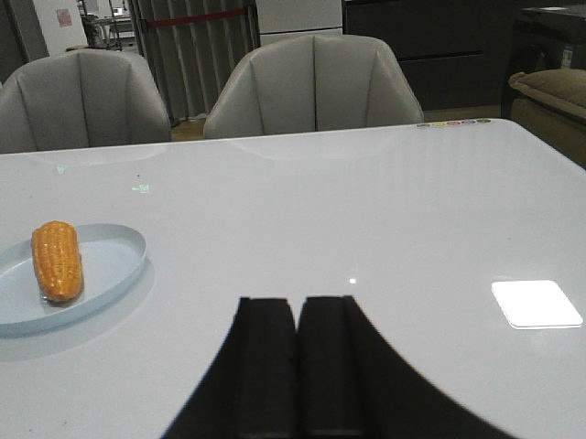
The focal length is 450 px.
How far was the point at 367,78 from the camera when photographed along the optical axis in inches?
39.46

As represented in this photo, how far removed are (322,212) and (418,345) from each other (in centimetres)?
25.2

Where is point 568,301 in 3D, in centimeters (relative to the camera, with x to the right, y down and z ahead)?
(23.8, 7.9, 38.9)

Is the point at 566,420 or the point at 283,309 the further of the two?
the point at 566,420

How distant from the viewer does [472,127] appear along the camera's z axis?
844mm

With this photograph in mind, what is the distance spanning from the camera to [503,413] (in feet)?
0.972

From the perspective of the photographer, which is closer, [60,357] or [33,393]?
[33,393]

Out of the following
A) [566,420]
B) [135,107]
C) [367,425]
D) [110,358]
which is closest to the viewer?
[367,425]

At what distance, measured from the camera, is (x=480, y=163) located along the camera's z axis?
2.245ft

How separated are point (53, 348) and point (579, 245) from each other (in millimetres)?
510

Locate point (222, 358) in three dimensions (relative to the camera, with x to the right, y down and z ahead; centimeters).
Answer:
(-1.5, 3.2, 9.7)

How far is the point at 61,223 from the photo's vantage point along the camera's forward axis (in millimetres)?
516

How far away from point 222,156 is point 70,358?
19.32 inches

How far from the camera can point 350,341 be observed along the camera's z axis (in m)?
0.102

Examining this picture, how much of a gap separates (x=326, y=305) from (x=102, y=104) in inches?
48.61

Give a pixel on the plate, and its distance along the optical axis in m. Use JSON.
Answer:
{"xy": [120, 251], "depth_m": 0.535}

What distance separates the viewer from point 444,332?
0.367m

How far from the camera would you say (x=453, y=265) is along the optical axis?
0.449 m
